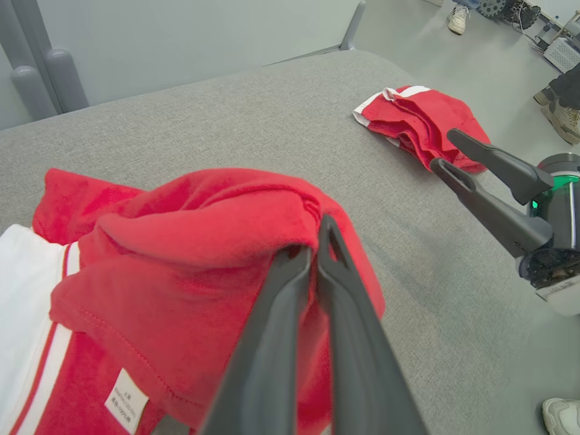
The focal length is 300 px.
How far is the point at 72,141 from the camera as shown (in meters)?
0.26

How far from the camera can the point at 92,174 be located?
0.799 ft

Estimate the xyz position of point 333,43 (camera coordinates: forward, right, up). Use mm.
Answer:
(1010, 155, 616)

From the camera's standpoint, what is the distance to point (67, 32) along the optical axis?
17.76 inches

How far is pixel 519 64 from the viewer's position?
75.09 inches

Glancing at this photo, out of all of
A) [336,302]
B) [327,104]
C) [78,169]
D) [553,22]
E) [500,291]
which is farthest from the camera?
[553,22]

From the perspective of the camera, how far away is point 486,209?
17.9 centimetres

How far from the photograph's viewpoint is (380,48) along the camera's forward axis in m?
1.36

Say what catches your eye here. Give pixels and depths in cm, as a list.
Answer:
- small sewn-in label (125, 401): 17.3 cm

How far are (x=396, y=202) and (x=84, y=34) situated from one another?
55.8cm

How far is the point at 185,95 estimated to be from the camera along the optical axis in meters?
0.33

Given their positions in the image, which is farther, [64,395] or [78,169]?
[78,169]

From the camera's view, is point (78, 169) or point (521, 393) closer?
point (78, 169)

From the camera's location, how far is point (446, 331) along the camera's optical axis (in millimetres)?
273

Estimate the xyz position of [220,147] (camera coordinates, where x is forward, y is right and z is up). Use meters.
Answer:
(0.296, -0.069, 0.071)

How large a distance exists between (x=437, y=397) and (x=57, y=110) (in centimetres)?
68.6

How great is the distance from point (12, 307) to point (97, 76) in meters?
0.51

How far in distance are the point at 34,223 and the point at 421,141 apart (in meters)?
0.37
